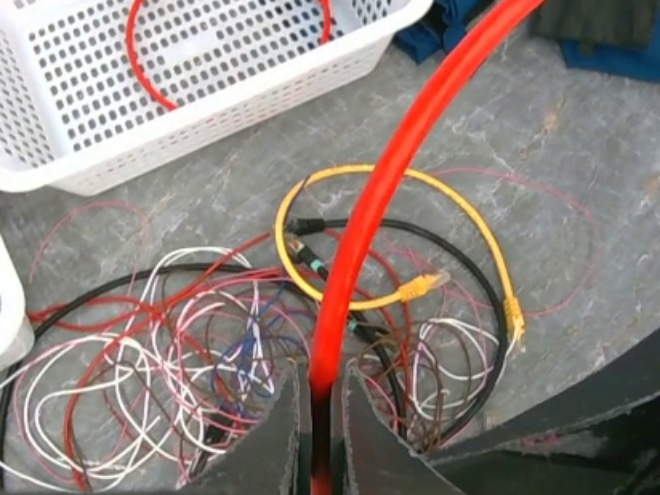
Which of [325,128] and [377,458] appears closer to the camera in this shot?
[377,458]

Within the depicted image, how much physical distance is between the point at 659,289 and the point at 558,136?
0.152 meters

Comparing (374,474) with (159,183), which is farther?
(159,183)

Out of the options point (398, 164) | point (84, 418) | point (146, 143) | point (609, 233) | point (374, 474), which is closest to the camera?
point (374, 474)

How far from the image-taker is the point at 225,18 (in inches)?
22.68

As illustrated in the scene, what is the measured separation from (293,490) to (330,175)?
45.8cm

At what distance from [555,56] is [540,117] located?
66 mm

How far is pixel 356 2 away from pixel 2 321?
38.0cm

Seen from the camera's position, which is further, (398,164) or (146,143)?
(146,143)

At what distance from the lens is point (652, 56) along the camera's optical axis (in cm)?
54.8

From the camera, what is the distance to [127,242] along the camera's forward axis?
0.510 meters

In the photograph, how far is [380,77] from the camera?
56.6 cm

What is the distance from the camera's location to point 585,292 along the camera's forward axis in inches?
19.44

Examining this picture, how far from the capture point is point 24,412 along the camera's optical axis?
457mm

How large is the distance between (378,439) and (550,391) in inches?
16.22

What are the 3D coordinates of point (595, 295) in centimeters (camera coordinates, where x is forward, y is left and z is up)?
(49.3, -21.0, -3.8)

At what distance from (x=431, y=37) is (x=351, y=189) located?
153 millimetres

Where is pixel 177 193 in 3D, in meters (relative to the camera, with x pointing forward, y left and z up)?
(0.526, 0.127, 0.044)

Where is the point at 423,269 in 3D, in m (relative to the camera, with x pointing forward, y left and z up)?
(0.500, -0.074, -0.018)

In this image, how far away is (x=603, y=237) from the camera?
1.675ft

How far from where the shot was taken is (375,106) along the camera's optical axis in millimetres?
555

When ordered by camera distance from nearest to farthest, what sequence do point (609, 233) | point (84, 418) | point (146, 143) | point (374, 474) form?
point (374, 474), point (146, 143), point (84, 418), point (609, 233)

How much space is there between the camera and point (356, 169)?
1.726 feet
